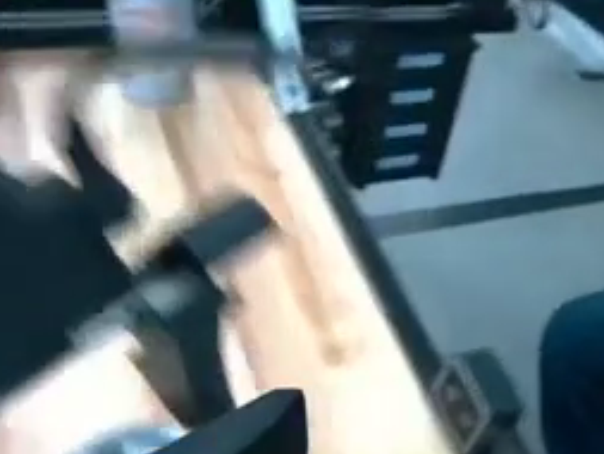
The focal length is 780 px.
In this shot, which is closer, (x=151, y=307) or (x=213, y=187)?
(x=151, y=307)

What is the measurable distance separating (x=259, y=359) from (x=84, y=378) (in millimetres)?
94

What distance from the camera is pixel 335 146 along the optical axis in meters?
0.832

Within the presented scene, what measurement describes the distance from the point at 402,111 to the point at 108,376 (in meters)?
0.465

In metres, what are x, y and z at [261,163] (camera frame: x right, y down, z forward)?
(-0.027, -0.047, 0.611)

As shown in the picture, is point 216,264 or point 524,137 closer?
point 216,264

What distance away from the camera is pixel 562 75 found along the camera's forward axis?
8.087ft

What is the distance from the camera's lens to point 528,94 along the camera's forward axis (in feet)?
7.719

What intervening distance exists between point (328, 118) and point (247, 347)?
0.374 metres

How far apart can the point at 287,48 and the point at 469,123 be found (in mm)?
1613

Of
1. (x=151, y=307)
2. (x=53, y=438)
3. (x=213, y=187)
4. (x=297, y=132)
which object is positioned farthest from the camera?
(x=297, y=132)

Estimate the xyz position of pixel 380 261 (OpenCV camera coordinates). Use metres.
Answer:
(0.056, 0.024, 0.546)

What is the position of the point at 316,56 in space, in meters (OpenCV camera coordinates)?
(0.017, -0.160, 0.761)

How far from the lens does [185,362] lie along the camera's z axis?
0.890 ft

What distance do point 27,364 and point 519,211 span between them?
1816 millimetres

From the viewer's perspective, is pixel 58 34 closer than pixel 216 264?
No

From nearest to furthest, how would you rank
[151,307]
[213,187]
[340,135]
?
[151,307]
[213,187]
[340,135]

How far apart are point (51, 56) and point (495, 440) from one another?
472mm

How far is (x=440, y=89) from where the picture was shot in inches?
32.22

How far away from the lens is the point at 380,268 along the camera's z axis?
1.779 ft

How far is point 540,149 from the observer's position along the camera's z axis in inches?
84.48

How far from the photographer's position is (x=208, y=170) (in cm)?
60.0

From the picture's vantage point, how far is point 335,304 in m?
0.514
